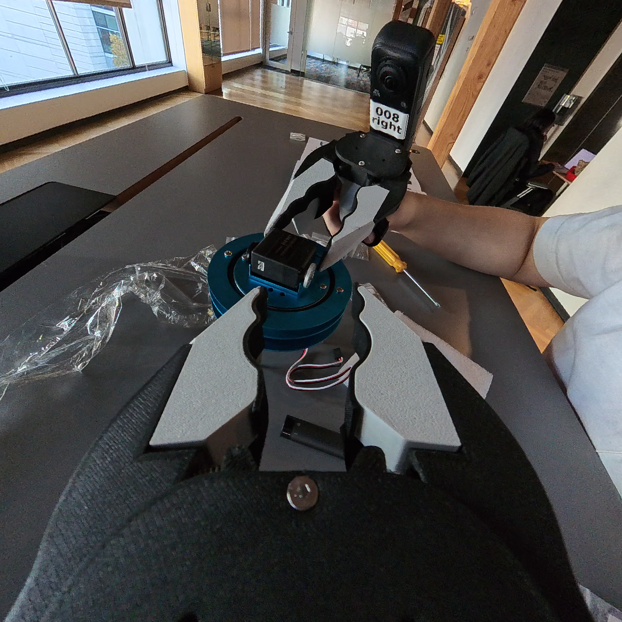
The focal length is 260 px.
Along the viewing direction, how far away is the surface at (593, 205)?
It's 2.249 meters away.
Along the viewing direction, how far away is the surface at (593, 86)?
It's 3.693 meters away.
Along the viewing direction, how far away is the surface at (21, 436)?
It's 0.177 meters away.
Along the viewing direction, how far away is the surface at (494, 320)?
It's 0.345 meters away.
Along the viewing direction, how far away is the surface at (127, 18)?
It's 3.883 meters away.
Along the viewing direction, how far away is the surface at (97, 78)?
It's 3.609 meters away.
